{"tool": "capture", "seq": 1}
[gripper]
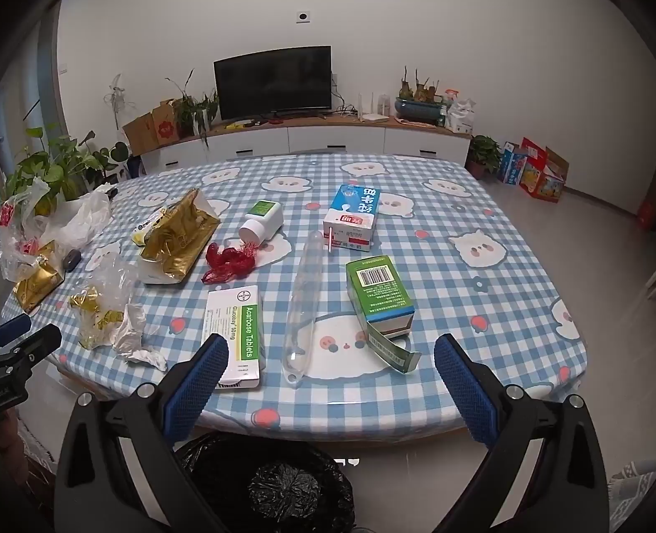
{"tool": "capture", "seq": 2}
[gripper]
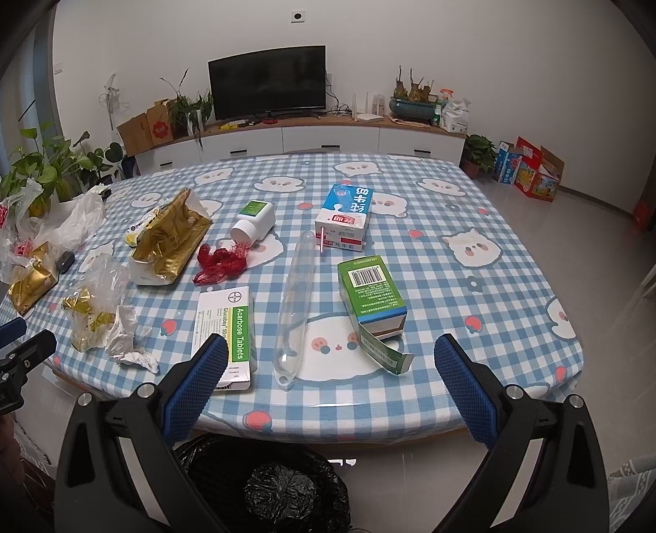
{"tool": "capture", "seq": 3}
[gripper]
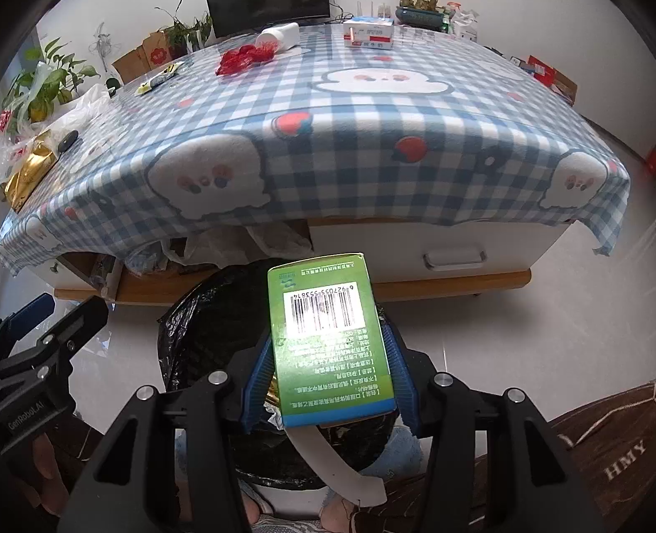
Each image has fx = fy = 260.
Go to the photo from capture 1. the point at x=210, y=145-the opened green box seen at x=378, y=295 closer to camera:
The opened green box seen at x=378, y=295.
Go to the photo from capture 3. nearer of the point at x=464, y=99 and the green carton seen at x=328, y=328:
The green carton seen at x=328, y=328.
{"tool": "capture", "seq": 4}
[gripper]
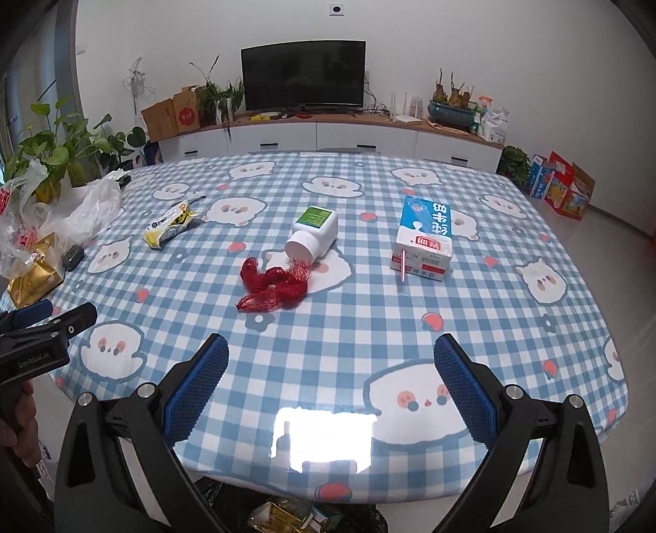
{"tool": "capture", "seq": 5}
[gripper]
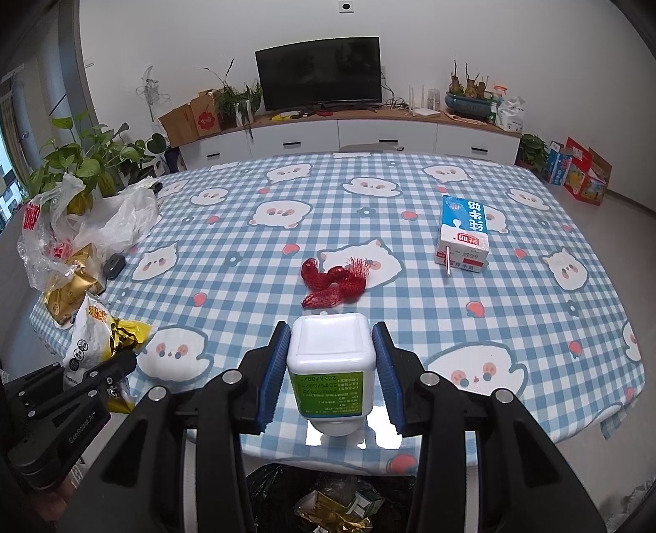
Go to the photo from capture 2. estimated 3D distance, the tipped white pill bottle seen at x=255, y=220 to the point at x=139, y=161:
1.790 metres.
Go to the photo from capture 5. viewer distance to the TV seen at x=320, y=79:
1.223 metres.
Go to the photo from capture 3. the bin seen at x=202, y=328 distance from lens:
0.315 metres.
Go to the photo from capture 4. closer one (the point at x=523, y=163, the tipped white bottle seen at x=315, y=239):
The tipped white bottle seen at x=315, y=239.
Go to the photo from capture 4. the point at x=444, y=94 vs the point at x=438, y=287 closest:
The point at x=438, y=287.
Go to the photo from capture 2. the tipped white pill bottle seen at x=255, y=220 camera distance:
0.340 metres.
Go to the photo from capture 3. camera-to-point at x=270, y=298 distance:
0.113 metres.
